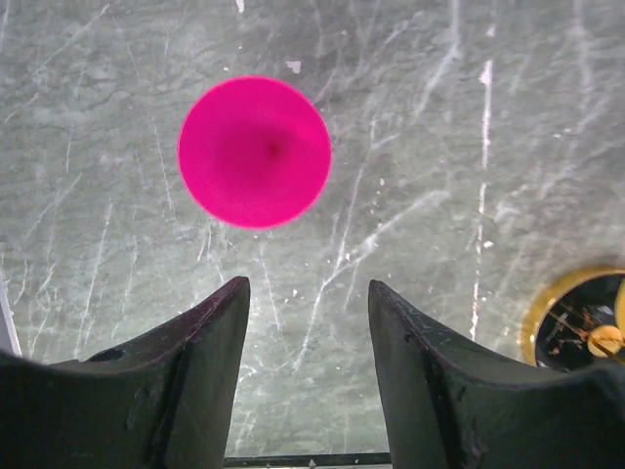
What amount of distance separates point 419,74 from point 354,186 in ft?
0.387

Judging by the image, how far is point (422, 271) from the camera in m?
0.398

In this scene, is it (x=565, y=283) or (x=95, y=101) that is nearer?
(x=95, y=101)

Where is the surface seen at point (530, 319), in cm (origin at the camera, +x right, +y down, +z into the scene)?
(23.4, 8.7, 40.5)

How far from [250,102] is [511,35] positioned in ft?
0.872

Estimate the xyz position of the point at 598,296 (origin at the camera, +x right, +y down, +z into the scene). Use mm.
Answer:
(291, 60, 384)

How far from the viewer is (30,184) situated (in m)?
0.377

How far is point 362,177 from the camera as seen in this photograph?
375 millimetres

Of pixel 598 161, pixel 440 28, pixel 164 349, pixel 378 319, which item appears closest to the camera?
pixel 164 349

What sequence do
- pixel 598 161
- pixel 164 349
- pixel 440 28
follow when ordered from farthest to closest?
pixel 598 161 → pixel 440 28 → pixel 164 349

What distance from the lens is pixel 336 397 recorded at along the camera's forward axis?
1.430 ft

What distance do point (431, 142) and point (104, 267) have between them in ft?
1.167

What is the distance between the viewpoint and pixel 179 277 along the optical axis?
40.1cm

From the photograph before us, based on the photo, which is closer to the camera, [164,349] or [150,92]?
[164,349]

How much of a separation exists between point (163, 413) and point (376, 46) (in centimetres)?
35.3

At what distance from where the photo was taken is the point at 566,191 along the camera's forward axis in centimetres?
37.7

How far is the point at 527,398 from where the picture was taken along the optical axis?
0.168ft

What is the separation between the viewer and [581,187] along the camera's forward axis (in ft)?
1.235

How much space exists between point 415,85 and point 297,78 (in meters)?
0.110

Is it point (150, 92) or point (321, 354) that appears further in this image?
point (321, 354)

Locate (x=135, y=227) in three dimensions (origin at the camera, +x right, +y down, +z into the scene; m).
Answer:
(-0.179, -0.010, 0.388)

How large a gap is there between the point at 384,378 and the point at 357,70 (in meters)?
0.300

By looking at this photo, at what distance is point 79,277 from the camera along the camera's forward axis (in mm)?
402
